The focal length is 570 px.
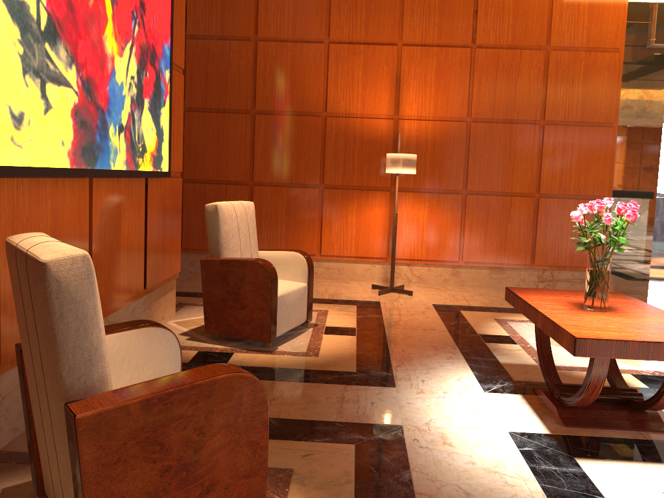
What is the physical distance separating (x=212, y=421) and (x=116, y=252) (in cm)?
200

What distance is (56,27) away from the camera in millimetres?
2482

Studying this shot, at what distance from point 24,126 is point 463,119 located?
495 centimetres

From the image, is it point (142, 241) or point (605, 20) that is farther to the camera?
point (605, 20)

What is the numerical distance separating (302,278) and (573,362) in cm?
201

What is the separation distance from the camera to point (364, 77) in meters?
6.36

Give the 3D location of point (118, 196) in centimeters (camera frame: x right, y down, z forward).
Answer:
(-125, -17, 337)

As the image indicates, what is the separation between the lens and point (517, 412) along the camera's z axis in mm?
2980

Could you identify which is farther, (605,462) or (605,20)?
(605,20)

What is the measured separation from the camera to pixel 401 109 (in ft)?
20.9

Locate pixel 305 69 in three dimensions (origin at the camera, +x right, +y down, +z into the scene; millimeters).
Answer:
(-299, -1735, 6378)

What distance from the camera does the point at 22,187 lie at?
2391 mm

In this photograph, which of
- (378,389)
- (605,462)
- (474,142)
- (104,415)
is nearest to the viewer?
(104,415)

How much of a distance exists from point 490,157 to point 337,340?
127 inches

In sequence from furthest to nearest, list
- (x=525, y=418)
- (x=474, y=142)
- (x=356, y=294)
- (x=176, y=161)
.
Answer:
(x=474, y=142) > (x=356, y=294) > (x=176, y=161) > (x=525, y=418)

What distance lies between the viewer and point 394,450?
250cm

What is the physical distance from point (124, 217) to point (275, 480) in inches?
75.3

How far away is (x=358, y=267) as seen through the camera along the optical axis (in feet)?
21.6

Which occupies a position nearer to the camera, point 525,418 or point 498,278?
point 525,418

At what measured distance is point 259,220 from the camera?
6.54 metres

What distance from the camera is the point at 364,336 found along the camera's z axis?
4.29 meters

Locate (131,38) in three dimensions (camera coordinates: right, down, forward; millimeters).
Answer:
(-1147, -1072, 3285)

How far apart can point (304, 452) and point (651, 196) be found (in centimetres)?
550
